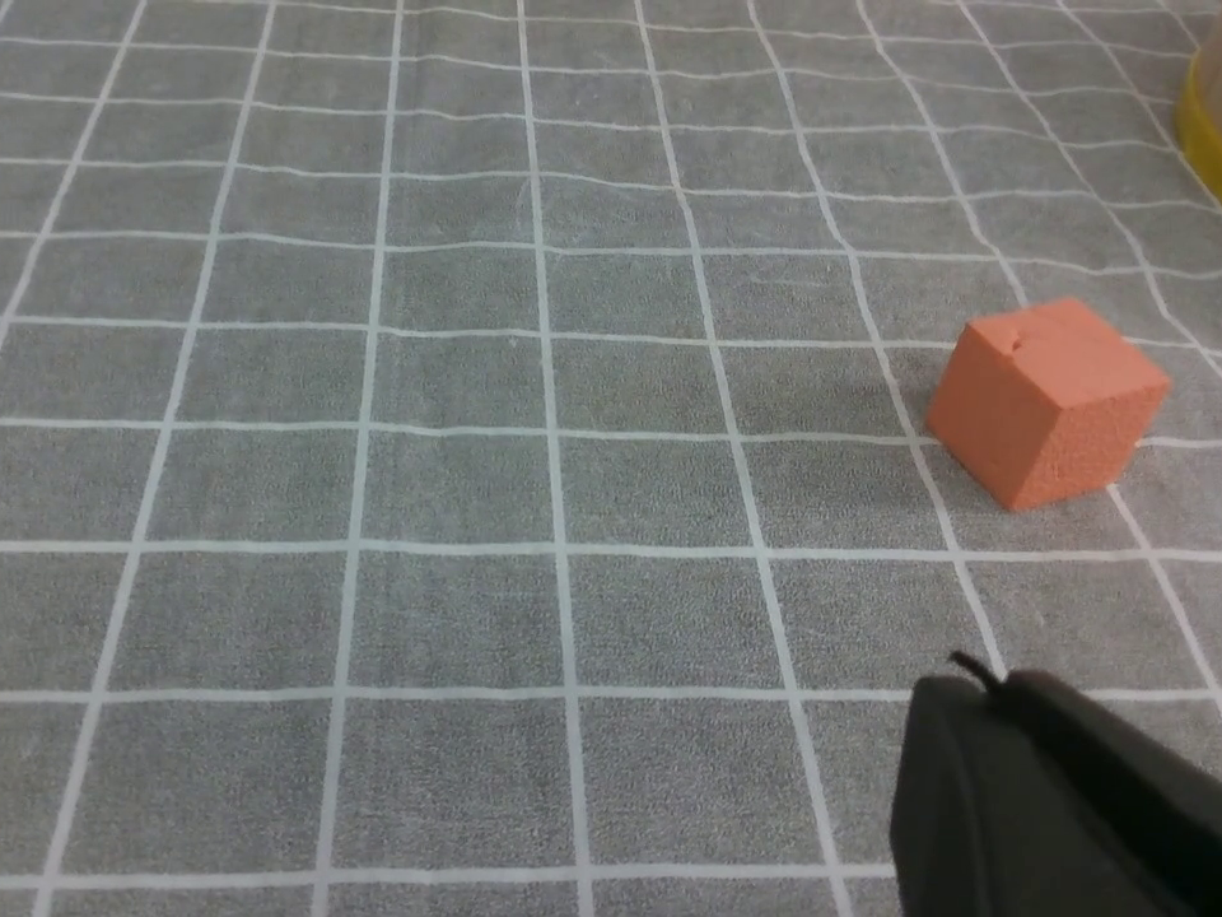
30 mm of clearance, enough for the orange cube at 1046,400? Yes or no? no
